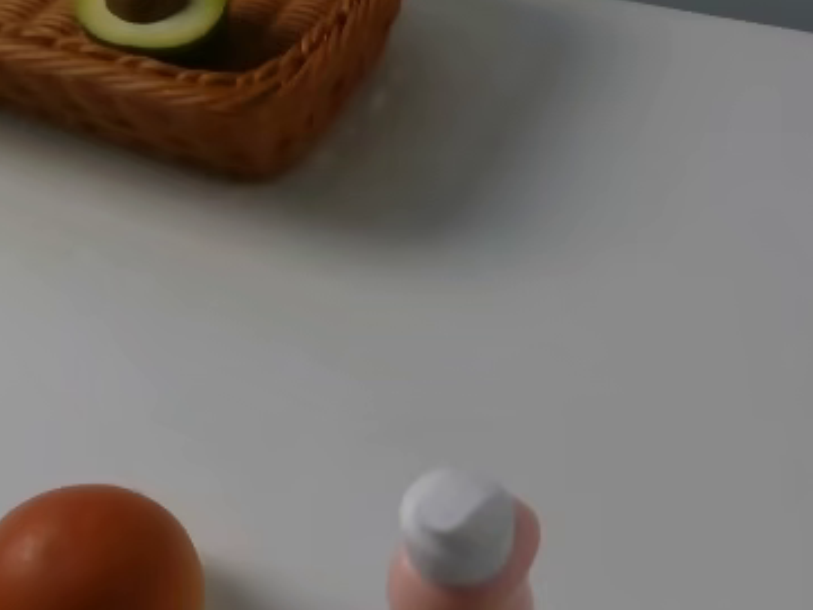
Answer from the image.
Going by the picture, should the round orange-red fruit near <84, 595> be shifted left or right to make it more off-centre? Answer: left
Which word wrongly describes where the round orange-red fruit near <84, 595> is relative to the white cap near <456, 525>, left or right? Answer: right
